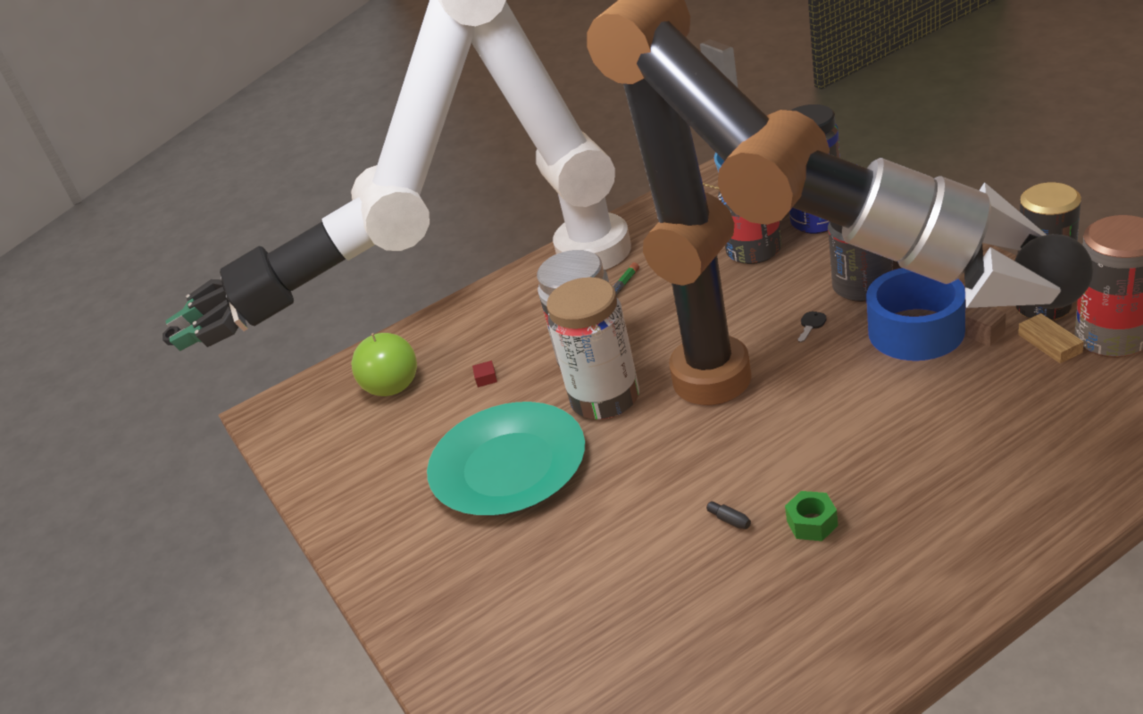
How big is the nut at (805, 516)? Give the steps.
True size ~ 4.3 cm
Edge pixels: (786, 516), (837, 516)
Size in pixels = 837 - 786 = 51 px
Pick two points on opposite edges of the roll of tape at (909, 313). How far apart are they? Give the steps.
True size ~ 9.2 cm
Edge pixels: (867, 313), (964, 315)
Size in pixels = sqrt((964 - 867)**2 + (315 - 313)**2) = 97 px
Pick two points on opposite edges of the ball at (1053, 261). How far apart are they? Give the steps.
True size ~ 5.5 cm
Edge pixels: (1042, 236), (1071, 303)
Size in pixels = sqrt((1071 - 1042)**2 + (303 - 236)**2) = 73 px
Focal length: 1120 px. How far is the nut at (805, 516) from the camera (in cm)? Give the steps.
Depth = focal length * true size / size in pixels = 1120 * 4.3 / 51 = 94.4 cm
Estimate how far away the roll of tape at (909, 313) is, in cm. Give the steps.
Depth = focal length * true size / size in pixels = 1120 * 9.2 / 97 = 106.2 cm
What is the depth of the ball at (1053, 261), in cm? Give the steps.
Depth = focal length * true size / size in pixels = 1120 * 5.5 / 73 = 84.4 cm
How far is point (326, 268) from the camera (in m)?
1.232
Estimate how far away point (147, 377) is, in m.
3.046
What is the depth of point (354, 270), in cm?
327.2
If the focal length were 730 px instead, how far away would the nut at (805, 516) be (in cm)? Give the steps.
Depth = focal length * true size / size in pixels = 730 * 4.3 / 51 = 61.5 cm
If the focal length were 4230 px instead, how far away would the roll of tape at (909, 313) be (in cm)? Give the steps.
Depth = focal length * true size / size in pixels = 4230 * 9.2 / 97 = 401.2 cm
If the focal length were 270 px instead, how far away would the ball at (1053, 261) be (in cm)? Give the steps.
Depth = focal length * true size / size in pixels = 270 * 5.5 / 73 = 20.3 cm
